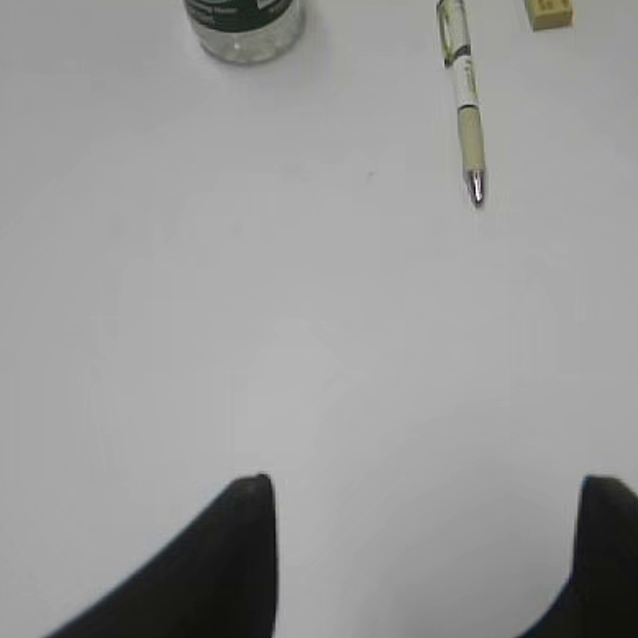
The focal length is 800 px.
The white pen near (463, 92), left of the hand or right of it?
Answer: My answer: right.
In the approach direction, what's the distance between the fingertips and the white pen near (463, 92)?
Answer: 32.2 cm in the pointing direction.
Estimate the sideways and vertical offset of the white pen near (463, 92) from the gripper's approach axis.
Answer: You'd move 2.5 cm to the right and 3.2 cm up.
